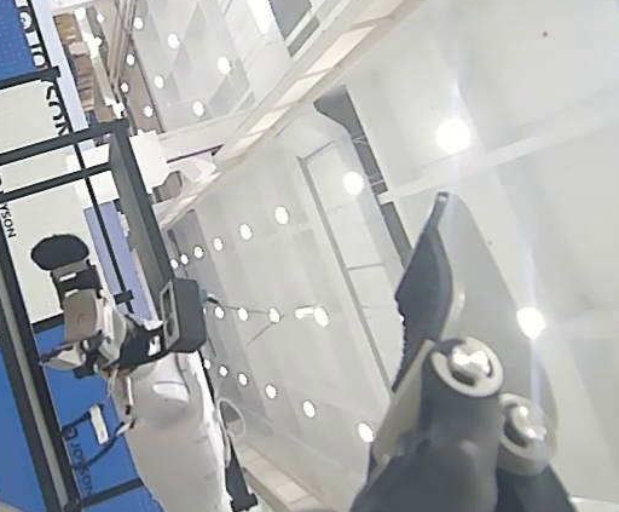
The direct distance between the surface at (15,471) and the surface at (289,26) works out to 473.3 cm.
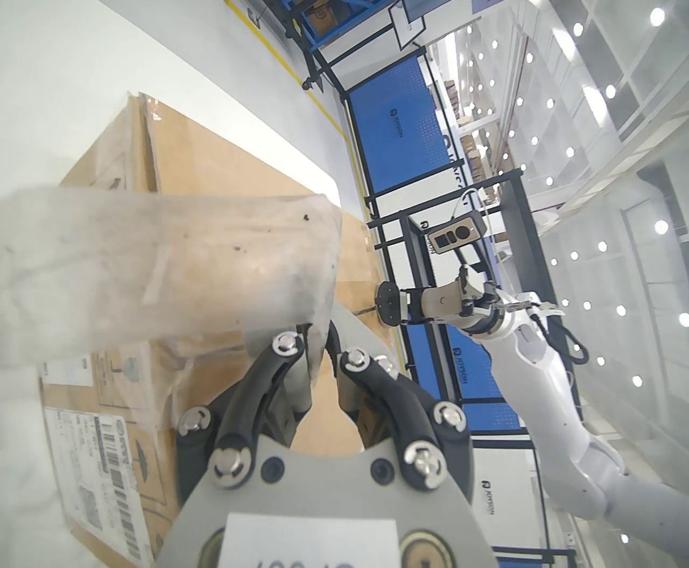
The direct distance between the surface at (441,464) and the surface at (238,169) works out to 17.1 cm.
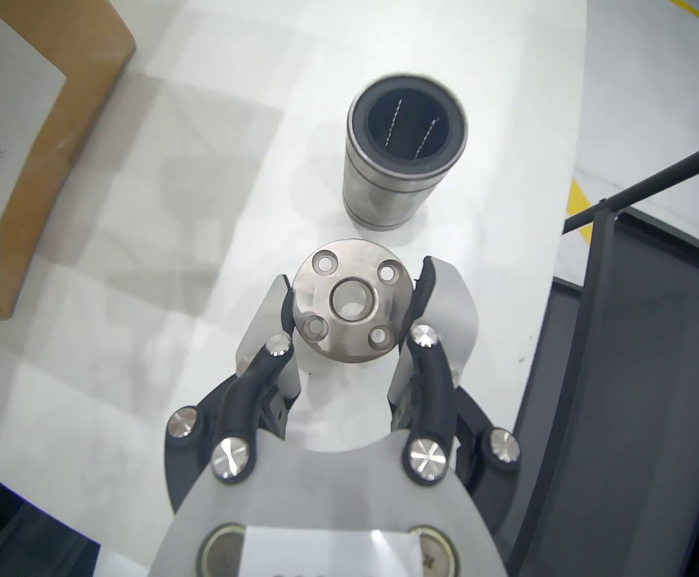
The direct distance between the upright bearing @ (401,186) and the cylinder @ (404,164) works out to 0.9 cm.
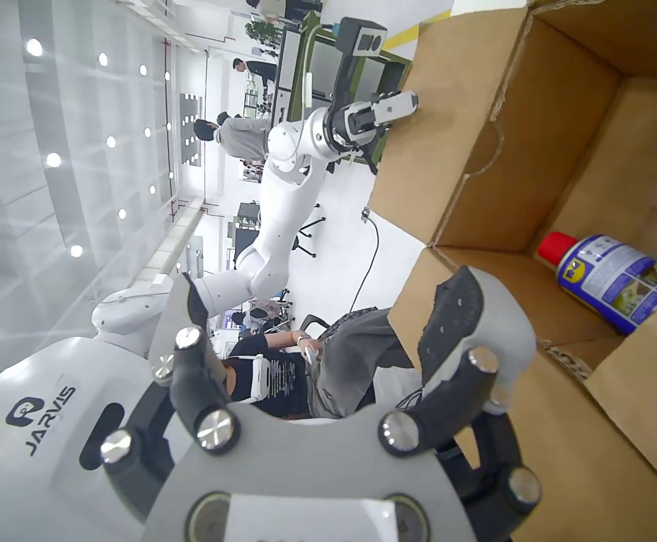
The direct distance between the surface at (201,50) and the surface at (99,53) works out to 217.4 cm.
